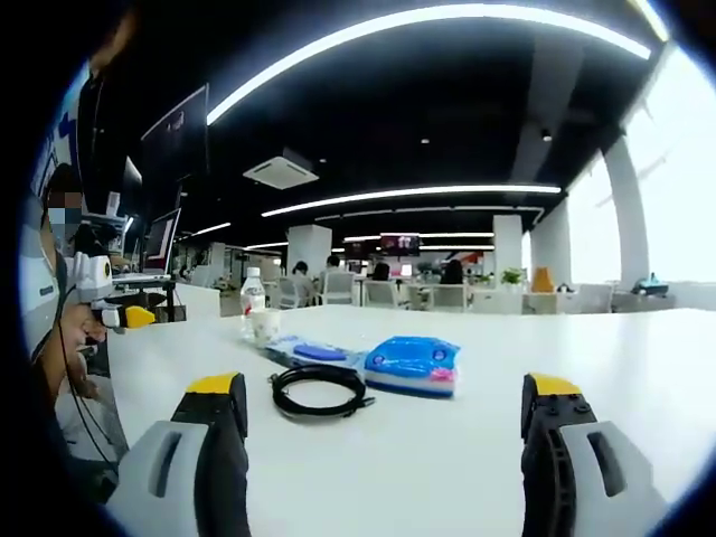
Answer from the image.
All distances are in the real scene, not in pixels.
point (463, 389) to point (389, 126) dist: 315.3 centimetres
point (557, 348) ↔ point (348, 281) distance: 315.9 centimetres
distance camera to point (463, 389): 30.4 centimetres
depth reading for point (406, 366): 31.5 centimetres
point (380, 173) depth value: 407.2 centimetres
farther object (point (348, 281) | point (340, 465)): Point (348, 281)
